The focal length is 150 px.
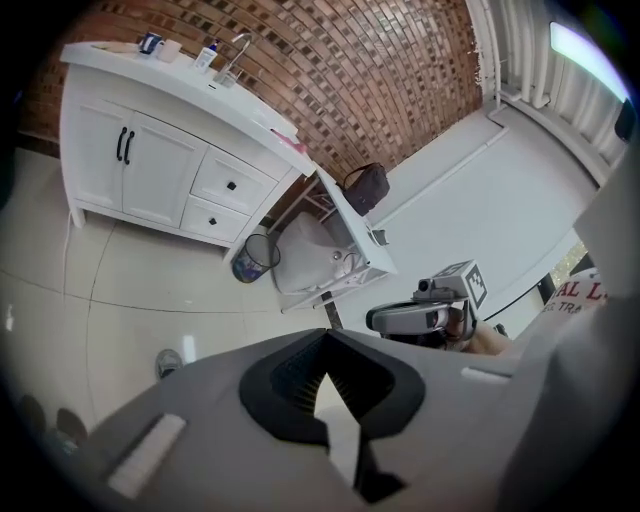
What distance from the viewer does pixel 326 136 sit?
885 millimetres

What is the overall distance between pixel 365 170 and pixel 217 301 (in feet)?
4.05

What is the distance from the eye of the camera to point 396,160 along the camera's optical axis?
3.945ft

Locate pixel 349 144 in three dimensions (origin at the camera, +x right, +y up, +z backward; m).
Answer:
(0.203, 0.839, -0.981)

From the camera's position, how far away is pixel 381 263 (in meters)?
0.76

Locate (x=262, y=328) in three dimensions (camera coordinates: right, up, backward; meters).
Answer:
(-0.386, -0.472, -0.876)

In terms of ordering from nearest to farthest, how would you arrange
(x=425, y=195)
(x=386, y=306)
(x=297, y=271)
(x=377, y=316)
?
(x=377, y=316), (x=386, y=306), (x=297, y=271), (x=425, y=195)

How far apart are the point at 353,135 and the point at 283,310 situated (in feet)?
4.58

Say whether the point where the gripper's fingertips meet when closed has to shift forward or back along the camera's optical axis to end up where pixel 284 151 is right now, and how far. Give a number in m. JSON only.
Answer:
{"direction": "forward", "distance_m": 0.347}

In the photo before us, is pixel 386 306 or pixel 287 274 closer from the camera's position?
pixel 386 306

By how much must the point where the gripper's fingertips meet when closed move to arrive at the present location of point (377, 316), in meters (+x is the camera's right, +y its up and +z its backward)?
(0.053, -0.015, -0.046)

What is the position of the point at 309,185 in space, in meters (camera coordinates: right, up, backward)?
(-0.101, 0.540, -1.100)

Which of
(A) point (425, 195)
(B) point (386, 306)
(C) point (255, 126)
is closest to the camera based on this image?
(B) point (386, 306)

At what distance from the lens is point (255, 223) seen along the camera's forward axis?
746 mm

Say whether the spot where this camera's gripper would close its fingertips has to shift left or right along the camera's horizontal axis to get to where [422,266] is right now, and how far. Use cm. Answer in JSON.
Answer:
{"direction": "right", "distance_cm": 75.1}

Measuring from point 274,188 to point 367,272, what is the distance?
0.78 meters

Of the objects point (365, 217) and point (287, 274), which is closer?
point (287, 274)

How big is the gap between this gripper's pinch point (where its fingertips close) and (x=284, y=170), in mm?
622

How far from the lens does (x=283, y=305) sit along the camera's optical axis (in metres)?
1.11

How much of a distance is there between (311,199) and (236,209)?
698 millimetres

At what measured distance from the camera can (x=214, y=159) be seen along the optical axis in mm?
414

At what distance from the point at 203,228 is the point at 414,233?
1418mm

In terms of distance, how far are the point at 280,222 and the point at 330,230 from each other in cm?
53.3

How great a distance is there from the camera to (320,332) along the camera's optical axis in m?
0.10

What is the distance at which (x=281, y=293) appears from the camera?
3.801ft

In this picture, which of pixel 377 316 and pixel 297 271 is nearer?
pixel 377 316

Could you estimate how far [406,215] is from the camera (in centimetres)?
116.2
